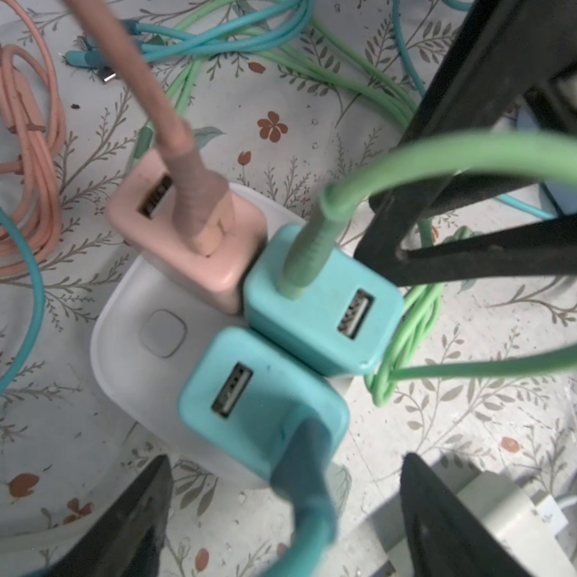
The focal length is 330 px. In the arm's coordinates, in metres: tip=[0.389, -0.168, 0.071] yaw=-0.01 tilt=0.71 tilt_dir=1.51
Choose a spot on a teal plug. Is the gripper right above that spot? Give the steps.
Teal plug: pixel (334, 327)
Where the gripper would land: (277, 438)
Offset right in the picture ≈ 0.014 m
Offset up in the picture ≈ 0.037 m
Picture right, in the arm's axes = (cos(yaw), sin(yaw)) = (cos(-0.01), sin(-0.01)) = (1.000, -0.010)
Picture up, in the arm's axes = (-sin(yaw), cos(yaw)) = (0.010, 1.000)
Move = offset right · picture right + offset up · picture up = 0.014 · (1.000, -0.010) + 0.037 · (0.010, 1.000) = (0.014, 0.037) m
Goal = tip + move = (0.389, -0.168) + (0.014, 0.037) = (0.403, -0.131) m
Distance to move = √(0.014² + 0.037²) = 0.040 m
Lined up (within 0.02 m)? 0.040 ≥ 0.02, so no
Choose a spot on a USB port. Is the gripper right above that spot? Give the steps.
USB port: pixel (241, 373)
Where the gripper would land: (277, 438)
Offset right in the picture ≈ -0.010 m
Offset up in the picture ≈ 0.027 m
Picture right, in the arm's axes = (cos(yaw), sin(yaw)) = (cos(-0.01), sin(-0.01)) = (1.000, -0.010)
Picture up, in the arm's axes = (-sin(yaw), cos(yaw)) = (0.010, 1.000)
Move = offset right · picture right + offset up · picture up = -0.010 · (1.000, -0.010) + 0.027 · (0.010, 1.000) = (-0.010, 0.027) m
Goal = tip + move = (0.389, -0.168) + (-0.010, 0.027) = (0.379, -0.141) m
Distance to move = √((-0.010)² + 0.027²) = 0.029 m
Lined up (within 0.02 m)? 0.029 ≥ 0.02, so no
